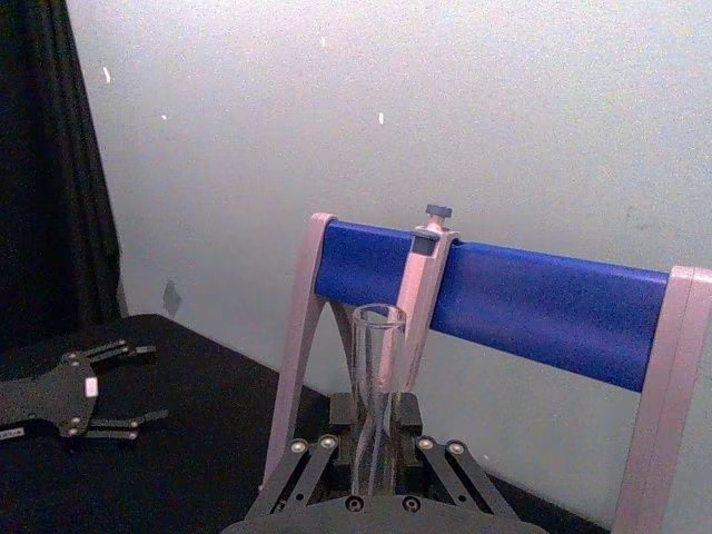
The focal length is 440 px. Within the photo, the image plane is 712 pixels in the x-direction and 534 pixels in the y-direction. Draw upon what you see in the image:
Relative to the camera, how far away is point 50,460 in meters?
0.472

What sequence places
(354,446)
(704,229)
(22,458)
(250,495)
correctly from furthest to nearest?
(22,458), (250,495), (704,229), (354,446)

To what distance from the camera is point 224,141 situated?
2.065 feet

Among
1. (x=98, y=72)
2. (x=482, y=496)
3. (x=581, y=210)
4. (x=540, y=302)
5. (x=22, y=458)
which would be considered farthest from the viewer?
(x=98, y=72)

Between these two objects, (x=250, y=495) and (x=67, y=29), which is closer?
(x=250, y=495)

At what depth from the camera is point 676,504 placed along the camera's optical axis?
0.355 meters

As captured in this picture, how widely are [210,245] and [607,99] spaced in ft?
1.894

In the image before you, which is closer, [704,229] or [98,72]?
[704,229]

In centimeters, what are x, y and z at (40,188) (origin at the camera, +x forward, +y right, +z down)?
(83.4, -60.1, -15.2)

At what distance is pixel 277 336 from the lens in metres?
0.652

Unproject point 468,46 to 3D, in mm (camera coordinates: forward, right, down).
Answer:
(383, 102, -195)

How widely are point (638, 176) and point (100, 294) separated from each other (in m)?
0.959

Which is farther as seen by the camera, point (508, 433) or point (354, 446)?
point (508, 433)

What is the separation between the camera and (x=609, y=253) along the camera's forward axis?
1.145 feet

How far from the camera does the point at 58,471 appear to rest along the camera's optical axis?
0.456 m

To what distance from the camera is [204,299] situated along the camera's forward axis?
76.0cm

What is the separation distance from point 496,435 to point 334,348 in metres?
0.226

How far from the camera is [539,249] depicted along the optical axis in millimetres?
384

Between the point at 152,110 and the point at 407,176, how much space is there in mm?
507

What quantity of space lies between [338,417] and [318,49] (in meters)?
0.454

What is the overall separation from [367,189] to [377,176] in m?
0.020

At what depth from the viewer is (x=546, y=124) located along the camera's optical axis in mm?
358

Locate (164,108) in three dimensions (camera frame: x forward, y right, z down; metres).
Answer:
(0.705, -0.306, -0.258)
